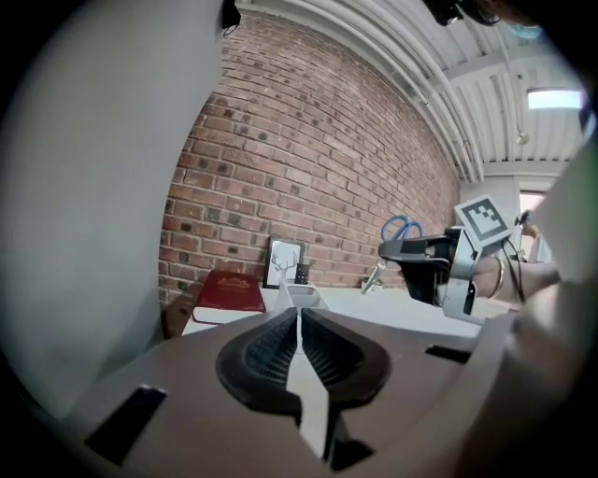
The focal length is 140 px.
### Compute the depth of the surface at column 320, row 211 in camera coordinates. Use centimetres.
63.1 cm

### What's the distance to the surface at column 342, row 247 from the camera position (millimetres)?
703 mm

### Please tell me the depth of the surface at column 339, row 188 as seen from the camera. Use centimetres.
65.2 cm

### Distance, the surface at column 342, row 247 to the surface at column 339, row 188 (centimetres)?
30.0 cm

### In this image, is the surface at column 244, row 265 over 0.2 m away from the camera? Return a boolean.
true

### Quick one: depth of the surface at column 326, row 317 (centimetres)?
8.5 cm

